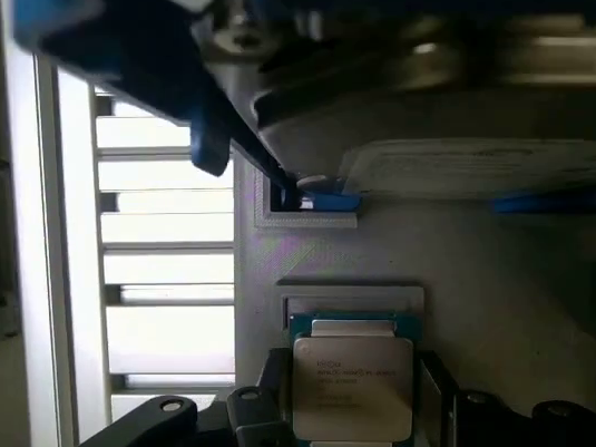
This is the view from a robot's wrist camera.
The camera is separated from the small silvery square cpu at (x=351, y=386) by 13.7 centimeters.
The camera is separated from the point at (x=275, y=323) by 17.6 centimeters.
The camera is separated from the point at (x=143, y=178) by 19.0 centimeters.
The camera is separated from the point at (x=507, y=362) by 17.3 centimeters.
